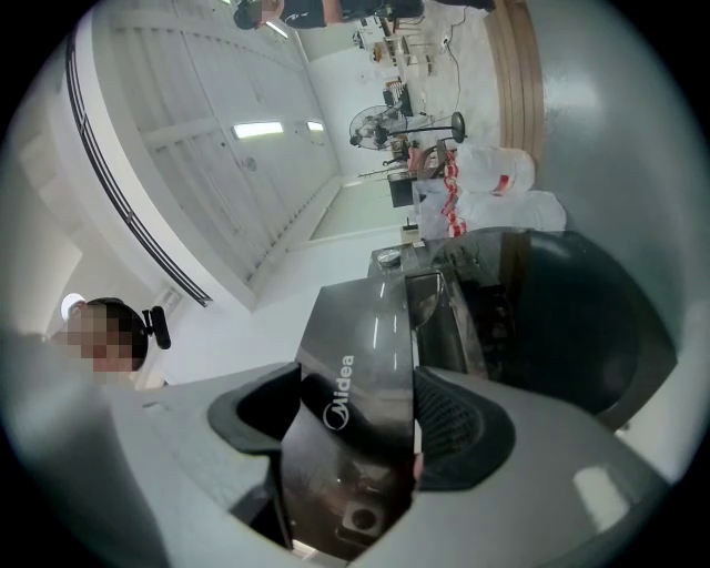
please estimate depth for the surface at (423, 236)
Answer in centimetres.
~161.6 cm
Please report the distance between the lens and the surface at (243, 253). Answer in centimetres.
~189.2 cm
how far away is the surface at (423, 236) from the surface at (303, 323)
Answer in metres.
~1.428 m
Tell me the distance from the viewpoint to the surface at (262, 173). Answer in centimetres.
~216.6 cm
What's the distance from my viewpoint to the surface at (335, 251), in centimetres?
~206.0 cm
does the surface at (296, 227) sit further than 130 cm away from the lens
Yep
